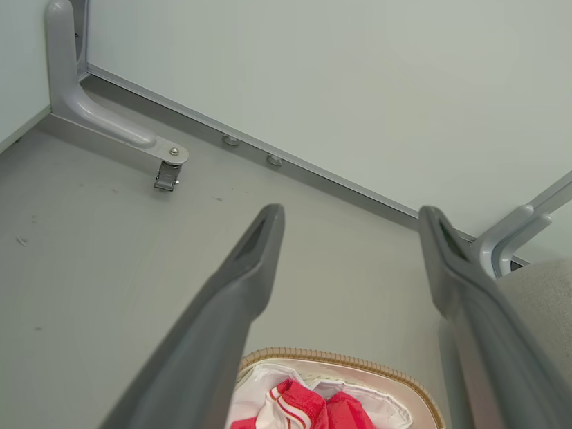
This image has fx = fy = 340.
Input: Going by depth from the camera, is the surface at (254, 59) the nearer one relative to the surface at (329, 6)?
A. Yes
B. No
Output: B.
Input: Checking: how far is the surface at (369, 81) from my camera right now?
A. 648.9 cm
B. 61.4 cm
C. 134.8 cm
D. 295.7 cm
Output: B.
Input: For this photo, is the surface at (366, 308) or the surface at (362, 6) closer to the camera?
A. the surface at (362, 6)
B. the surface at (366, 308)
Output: A.
